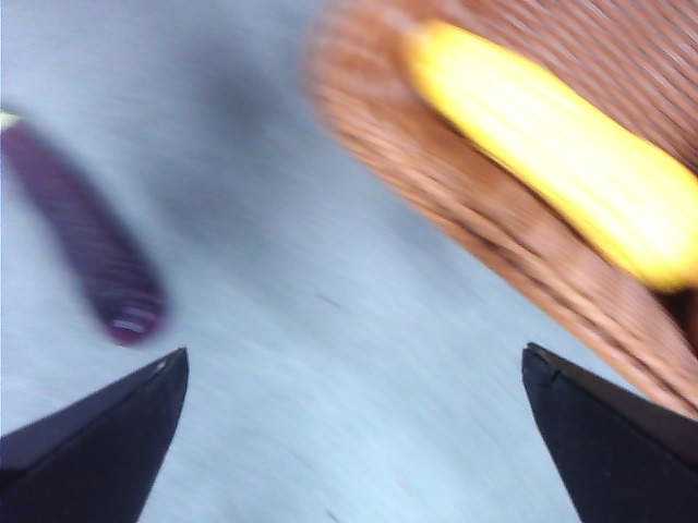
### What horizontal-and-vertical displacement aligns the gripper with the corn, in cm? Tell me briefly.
I'd say 8 cm to the right and 4 cm up.

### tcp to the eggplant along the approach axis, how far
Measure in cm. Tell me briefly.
About 14 cm along the axis.

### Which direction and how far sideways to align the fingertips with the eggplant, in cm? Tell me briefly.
Looks like 14 cm to the left.

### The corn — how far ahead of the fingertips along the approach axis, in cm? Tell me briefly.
The corn: 10 cm.

